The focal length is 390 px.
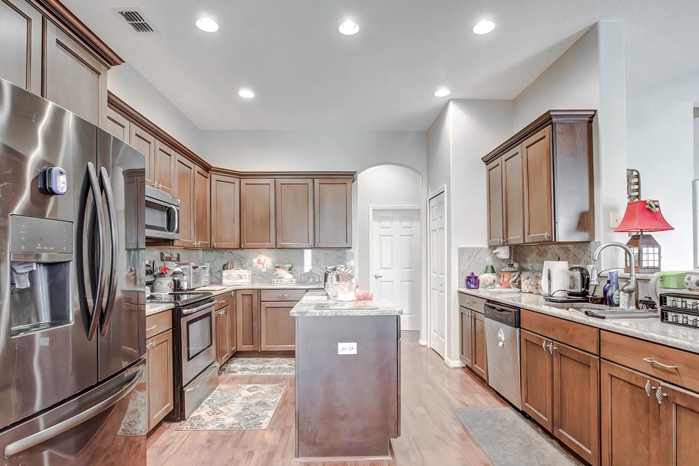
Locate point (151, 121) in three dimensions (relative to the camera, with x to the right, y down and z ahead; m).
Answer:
(-1.85, -1.03, 3.64)

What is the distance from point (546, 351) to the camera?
255cm

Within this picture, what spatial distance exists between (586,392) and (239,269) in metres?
4.27

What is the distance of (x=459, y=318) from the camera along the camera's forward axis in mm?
4268

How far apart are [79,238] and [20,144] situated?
380mm

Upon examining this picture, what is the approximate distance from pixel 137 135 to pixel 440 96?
305 centimetres

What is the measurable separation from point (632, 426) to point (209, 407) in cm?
291

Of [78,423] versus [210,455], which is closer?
[78,423]

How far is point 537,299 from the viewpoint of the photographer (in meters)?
3.14

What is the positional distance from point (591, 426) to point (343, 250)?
12.2ft

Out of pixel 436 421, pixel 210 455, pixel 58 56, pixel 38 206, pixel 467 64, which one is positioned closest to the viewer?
pixel 38 206

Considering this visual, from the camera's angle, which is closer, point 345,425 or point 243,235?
point 345,425

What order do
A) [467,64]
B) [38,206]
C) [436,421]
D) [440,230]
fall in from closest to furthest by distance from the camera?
[38,206] → [436,421] → [467,64] → [440,230]

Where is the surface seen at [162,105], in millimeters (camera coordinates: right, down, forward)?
(-2013, -1364, 4209)

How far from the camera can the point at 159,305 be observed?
108 inches

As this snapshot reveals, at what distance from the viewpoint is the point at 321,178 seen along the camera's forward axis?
520cm

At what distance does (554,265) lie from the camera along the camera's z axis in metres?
3.09

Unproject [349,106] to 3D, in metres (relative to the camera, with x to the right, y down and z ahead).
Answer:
(0.00, -1.47, 4.60)

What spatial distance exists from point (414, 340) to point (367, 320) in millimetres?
3761

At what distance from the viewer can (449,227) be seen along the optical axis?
4450 mm

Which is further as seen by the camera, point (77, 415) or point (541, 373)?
point (541, 373)

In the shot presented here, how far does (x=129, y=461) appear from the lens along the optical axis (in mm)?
1810

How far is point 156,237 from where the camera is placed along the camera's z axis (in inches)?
131
